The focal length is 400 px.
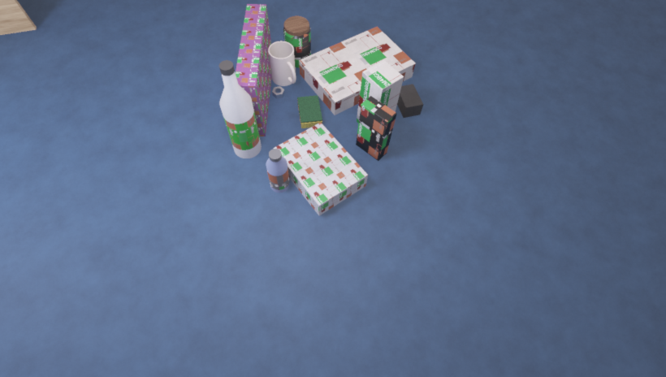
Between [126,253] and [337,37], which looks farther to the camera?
[337,37]

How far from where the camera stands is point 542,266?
97.6 centimetres

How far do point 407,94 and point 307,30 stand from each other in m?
0.349

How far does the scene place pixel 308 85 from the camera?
1.248m

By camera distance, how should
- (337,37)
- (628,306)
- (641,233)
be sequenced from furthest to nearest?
1. (337,37)
2. (641,233)
3. (628,306)

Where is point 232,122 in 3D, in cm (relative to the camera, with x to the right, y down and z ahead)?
(-24.3, -16.0, 97.2)

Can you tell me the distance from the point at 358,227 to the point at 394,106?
35.0cm

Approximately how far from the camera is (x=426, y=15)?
4.710 ft

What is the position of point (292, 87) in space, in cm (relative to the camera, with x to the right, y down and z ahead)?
(-12.5, -31.3, 124.2)

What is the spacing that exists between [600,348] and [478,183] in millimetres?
465

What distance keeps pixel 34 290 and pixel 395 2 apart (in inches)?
55.05

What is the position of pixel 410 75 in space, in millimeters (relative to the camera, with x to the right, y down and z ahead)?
(246, -356, 1269)

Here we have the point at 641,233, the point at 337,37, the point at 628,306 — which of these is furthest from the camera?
the point at 337,37

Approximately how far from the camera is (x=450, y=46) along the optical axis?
1.357 meters

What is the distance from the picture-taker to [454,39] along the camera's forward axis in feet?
4.513

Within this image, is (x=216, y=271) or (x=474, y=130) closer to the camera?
(x=216, y=271)

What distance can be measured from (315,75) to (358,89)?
13.8cm

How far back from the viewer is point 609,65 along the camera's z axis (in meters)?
1.335

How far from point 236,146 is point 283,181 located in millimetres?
168

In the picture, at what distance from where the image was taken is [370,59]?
1231 mm

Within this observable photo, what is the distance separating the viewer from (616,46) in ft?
4.537

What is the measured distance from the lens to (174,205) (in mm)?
1027
